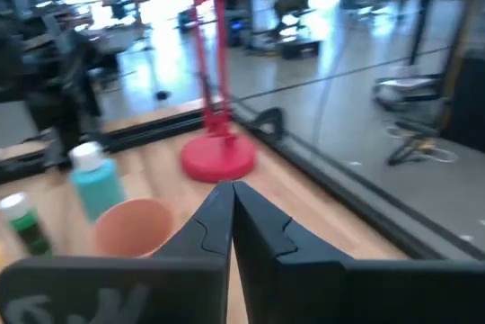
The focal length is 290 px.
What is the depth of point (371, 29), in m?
4.813
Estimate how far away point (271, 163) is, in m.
0.547
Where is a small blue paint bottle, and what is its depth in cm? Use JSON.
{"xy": [95, 180], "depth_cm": 31.4}
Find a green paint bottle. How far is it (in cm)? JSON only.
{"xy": [15, 208], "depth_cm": 35.4}
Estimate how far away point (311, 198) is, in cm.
45.7
